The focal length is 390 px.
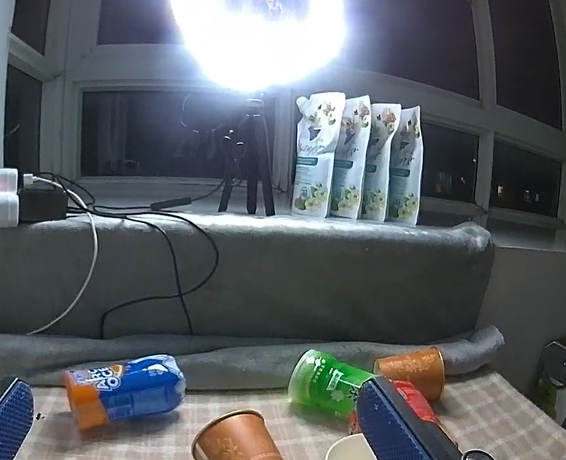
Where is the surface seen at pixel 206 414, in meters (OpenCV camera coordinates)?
(-0.081, 0.208, 0.400)

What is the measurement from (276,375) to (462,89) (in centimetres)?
146.8

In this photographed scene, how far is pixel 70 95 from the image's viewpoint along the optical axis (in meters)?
1.039

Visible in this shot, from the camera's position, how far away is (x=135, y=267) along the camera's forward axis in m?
0.449

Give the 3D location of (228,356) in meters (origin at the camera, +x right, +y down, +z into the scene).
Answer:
(-0.064, 0.154, 0.453)

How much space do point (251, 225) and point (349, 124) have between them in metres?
0.342

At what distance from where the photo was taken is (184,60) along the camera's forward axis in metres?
1.122

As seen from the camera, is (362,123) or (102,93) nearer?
(362,123)

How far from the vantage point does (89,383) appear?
0.322m

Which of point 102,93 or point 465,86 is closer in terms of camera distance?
point 102,93

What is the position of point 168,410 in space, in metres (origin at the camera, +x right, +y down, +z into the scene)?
(-0.116, 0.193, 0.371)

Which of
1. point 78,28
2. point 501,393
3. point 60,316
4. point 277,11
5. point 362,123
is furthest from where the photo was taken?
point 78,28

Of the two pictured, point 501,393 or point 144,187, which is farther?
point 144,187

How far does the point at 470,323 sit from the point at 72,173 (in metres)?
1.153

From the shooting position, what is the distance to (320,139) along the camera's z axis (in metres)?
0.683

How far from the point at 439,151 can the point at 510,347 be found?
3.227ft

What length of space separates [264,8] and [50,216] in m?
0.457

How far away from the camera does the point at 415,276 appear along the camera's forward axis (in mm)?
555

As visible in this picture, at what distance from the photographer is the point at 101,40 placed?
1046 mm

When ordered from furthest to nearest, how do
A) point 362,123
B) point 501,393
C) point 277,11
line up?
point 362,123, point 277,11, point 501,393

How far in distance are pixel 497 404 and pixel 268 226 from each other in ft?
1.347

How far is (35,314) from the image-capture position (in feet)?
1.392

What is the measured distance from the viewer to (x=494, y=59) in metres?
1.427
